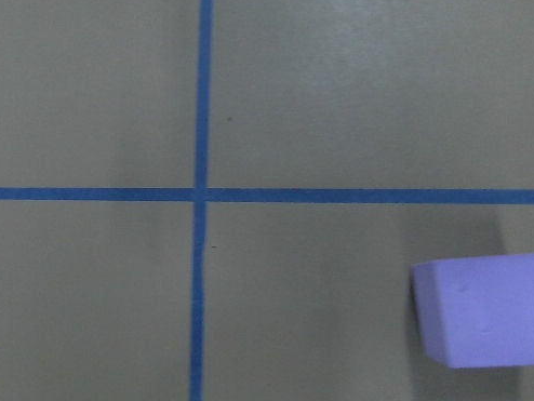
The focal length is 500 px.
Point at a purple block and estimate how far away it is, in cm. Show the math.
Position in the image: (479, 303)
Opposite edges: (476, 258), (483, 367)
Apparent span = sqrt((483 - 476)^2 + (367 - 258)^2) = 109 px
Physical span ≈ 6.1 cm
Distance = focal length * physical span / apparent span = 500 * 6.1 / 109 = 28.0 cm
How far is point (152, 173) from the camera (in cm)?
38.5
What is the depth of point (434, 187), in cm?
34.6
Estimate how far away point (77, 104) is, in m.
0.397
